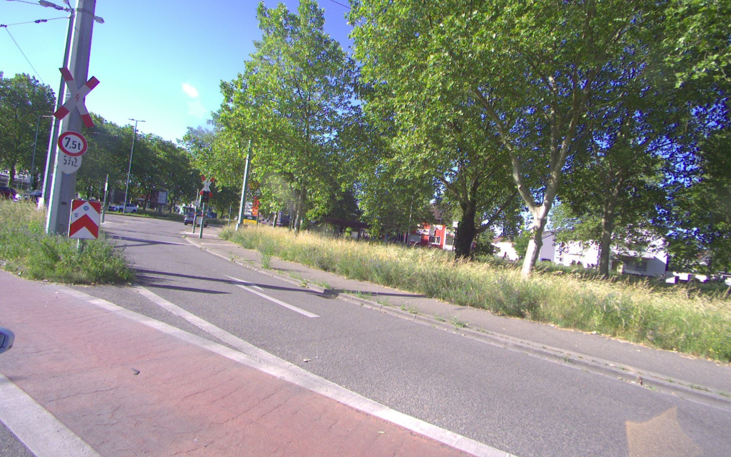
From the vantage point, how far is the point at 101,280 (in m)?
7.41

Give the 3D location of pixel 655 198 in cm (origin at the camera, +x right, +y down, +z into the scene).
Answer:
(1988, -269, 2593)

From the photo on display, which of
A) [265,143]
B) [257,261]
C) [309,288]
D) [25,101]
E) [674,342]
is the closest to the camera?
[674,342]

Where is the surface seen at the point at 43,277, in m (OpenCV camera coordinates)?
(-6.06, 0.70, 7.04)

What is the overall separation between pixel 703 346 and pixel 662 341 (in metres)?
0.62

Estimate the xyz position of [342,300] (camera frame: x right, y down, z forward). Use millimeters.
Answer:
(-629, 1521, 9609)

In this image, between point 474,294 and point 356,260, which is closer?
point 474,294

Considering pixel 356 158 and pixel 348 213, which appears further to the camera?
pixel 348 213

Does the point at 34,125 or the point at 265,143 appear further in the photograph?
the point at 34,125

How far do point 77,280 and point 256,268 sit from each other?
6.46 metres

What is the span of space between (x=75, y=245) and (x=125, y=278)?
139 centimetres

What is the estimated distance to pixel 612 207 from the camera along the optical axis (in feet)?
85.8

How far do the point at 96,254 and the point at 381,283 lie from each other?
7.44 m

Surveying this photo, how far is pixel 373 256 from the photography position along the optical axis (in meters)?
13.1

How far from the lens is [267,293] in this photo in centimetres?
914

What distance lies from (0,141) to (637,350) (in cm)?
7234

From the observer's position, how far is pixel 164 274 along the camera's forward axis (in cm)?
987

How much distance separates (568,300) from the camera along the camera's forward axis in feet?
29.0

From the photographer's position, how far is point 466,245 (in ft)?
93.4

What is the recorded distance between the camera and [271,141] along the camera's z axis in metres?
20.4

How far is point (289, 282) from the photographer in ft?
38.2

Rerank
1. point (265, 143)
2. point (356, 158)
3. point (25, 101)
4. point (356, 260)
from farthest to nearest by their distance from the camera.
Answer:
point (25, 101) → point (356, 158) → point (265, 143) → point (356, 260)

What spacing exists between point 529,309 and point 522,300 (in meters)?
0.31
